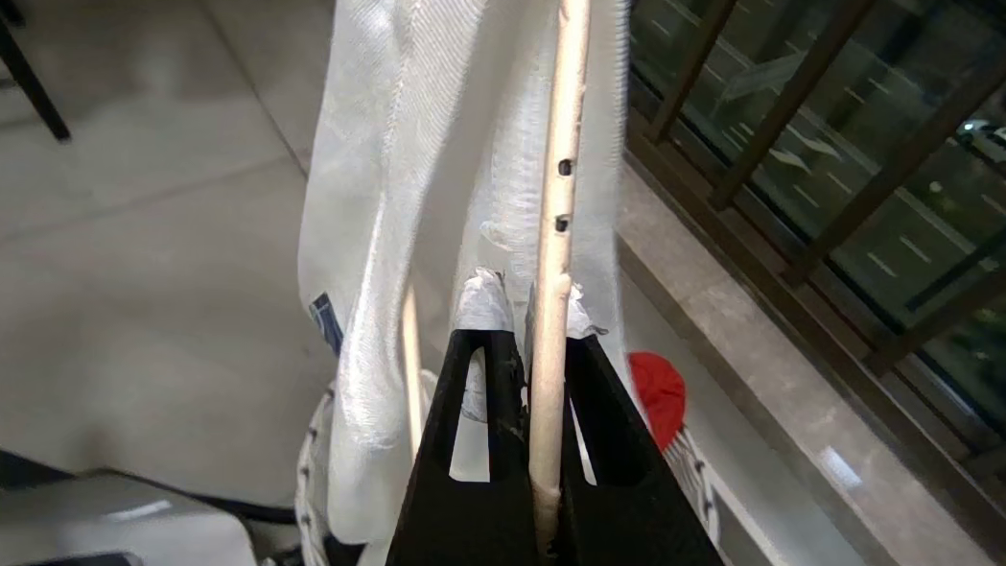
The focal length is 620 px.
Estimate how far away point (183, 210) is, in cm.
106.6
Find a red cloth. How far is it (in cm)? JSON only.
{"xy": [656, 377], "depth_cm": 56.4}
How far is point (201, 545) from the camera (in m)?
0.562
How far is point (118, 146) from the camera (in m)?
1.119
